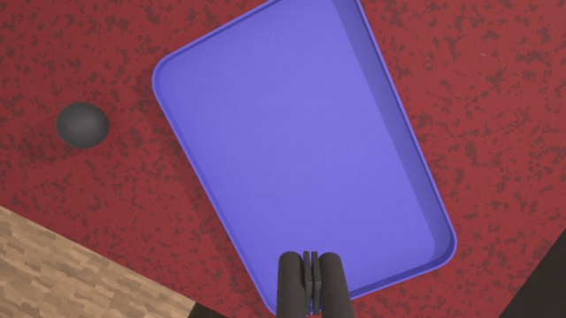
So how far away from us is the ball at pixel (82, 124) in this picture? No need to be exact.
Approximately 30 centimeters.
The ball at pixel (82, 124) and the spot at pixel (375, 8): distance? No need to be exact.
Approximately 27 centimeters.
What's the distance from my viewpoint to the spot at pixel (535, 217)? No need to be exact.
Approximately 32 centimeters.
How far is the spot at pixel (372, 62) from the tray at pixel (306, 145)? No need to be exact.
Approximately 9 centimeters.
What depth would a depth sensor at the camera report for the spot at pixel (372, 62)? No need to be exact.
Approximately 30 centimeters.
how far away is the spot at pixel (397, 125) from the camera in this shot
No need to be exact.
Approximately 31 centimeters.
